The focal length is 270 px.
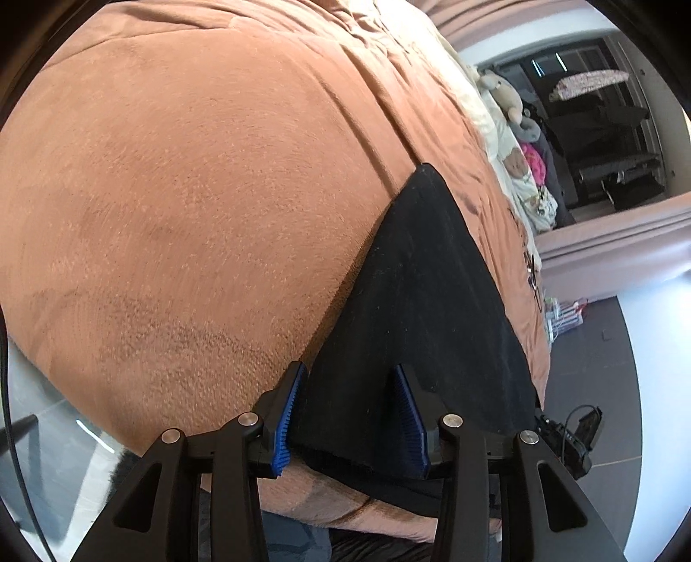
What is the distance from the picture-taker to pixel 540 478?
0.048 meters

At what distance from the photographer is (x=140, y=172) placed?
0.080m

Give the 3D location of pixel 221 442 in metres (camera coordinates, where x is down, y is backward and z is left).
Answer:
(0.042, -0.063, 0.037)

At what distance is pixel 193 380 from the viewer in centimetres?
8.7

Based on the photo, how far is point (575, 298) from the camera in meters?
1.462

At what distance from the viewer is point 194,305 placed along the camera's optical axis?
93mm

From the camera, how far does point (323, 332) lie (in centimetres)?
13.7

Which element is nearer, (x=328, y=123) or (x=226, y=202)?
(x=226, y=202)

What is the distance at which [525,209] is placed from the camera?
1.409 meters

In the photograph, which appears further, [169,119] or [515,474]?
[169,119]

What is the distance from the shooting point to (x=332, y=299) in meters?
0.146

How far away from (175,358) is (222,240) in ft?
0.177

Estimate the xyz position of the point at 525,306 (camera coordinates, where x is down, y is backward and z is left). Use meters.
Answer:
(0.022, -0.604, -0.485)

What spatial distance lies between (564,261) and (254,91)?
6.548 feet

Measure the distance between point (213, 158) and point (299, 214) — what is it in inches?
2.25

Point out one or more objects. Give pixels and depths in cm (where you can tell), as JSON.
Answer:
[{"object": "black pants", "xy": [427, 311]}, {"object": "brown blanket", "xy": [194, 194], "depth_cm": 9.9}]

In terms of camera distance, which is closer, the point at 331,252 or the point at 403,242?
the point at 331,252
